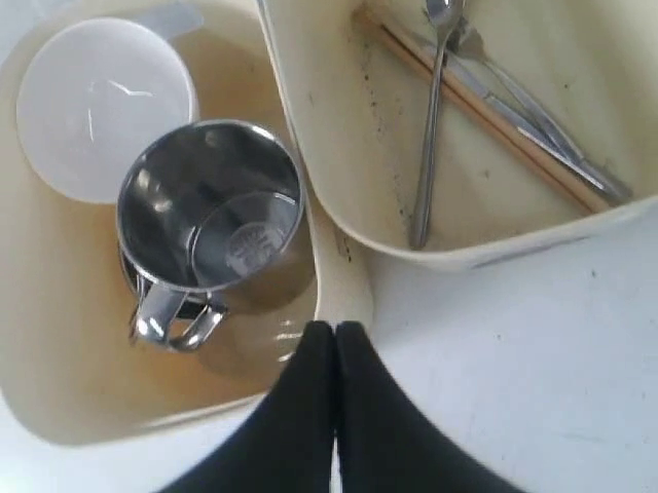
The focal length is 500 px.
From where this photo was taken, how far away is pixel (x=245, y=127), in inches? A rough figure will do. Pixel (x=245, y=127) appears at a camera distance of 9 inches.
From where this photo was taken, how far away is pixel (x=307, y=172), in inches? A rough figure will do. Pixel (x=307, y=172) appears at a camera distance of 9 inches.
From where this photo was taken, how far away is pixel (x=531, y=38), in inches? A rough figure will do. Pixel (x=531, y=38) appears at a camera distance of 14 inches.
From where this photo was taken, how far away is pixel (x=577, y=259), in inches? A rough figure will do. Pixel (x=577, y=259) appears at a camera distance of 12 inches.
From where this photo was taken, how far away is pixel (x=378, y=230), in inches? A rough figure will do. Pixel (x=378, y=230) appears at a camera distance of 12 inches.
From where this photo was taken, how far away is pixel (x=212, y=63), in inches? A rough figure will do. Pixel (x=212, y=63) appears at a camera distance of 14 inches.
